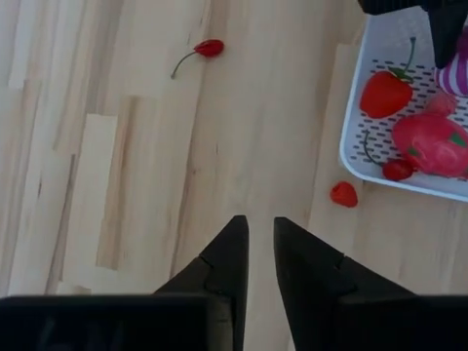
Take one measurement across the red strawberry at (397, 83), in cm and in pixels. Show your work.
Actual size ≈ 3.4 cm
Edges: (385, 70), (410, 97)
Size in the image = sqrt((410 - 385)^2 + (97 - 70)^2) = 37 px
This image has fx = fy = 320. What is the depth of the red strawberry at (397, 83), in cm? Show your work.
Depth = focal length * actual size / size in the image = 320 * 3.4 / 37 = 29.4 cm
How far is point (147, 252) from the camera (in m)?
0.36
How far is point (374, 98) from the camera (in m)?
0.29
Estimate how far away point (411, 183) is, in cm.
30.0
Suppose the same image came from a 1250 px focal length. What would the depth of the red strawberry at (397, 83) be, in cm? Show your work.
Depth = focal length * actual size / size in the image = 1250 * 3.4 / 37 = 114.9 cm
